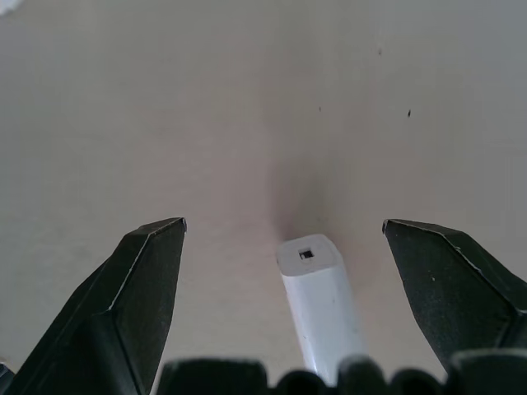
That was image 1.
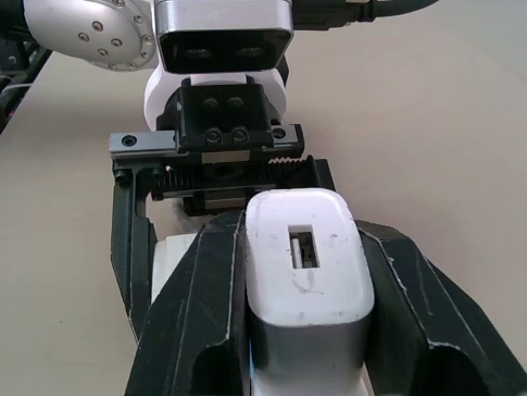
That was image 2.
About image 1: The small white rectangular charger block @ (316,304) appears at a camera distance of 11.2 cm.
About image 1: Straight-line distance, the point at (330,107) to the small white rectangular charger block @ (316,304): 7.7 cm.
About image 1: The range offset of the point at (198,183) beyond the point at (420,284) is 5.1 cm.
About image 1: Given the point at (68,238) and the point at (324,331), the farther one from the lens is the point at (68,238).
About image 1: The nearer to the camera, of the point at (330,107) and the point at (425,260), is the point at (425,260).
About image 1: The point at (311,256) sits 12.0 cm from the camera.
